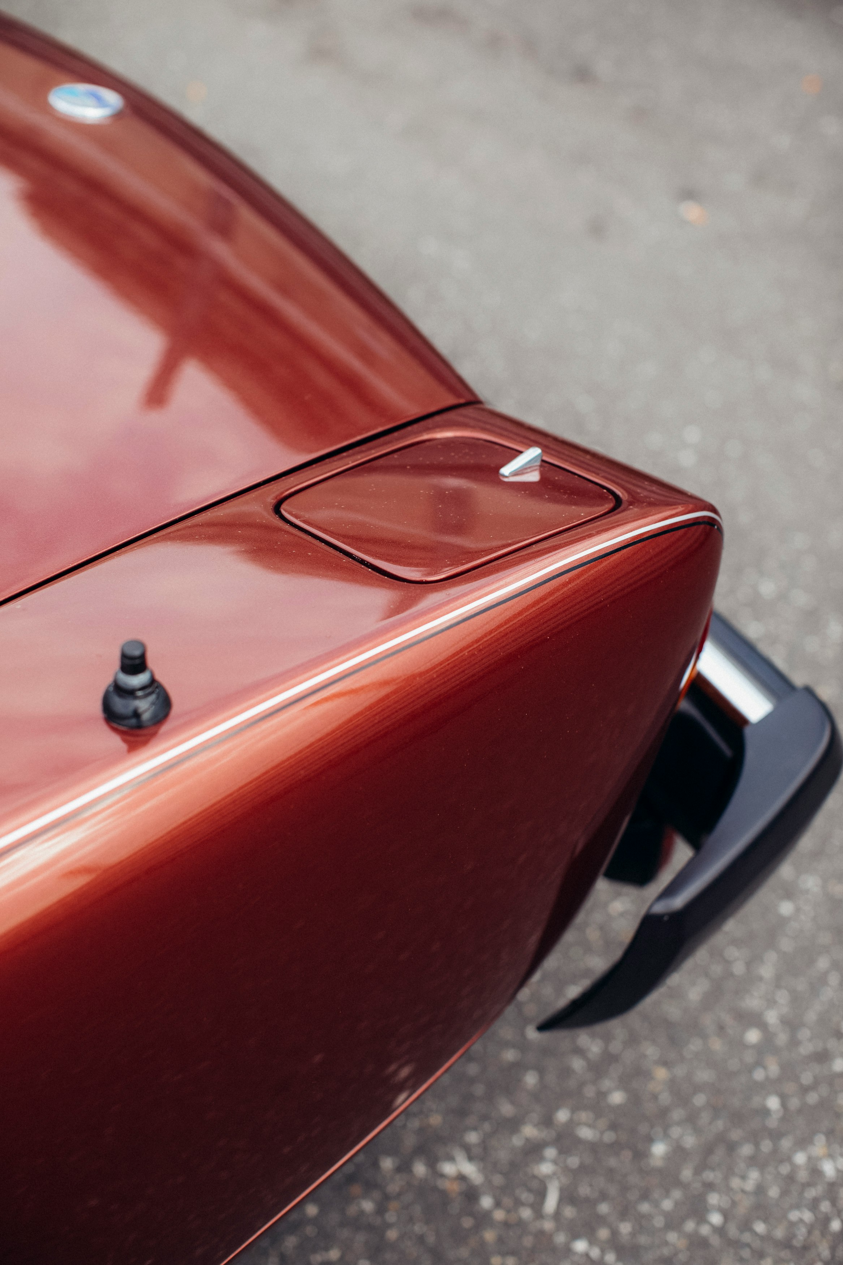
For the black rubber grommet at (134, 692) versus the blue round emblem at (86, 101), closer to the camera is the black rubber grommet.
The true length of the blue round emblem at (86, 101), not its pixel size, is 2.4 inches.
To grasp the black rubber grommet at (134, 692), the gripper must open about 1.7 inches.
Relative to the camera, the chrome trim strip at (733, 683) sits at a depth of 44.1 inches.
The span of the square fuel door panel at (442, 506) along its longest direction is 8.0 inches.
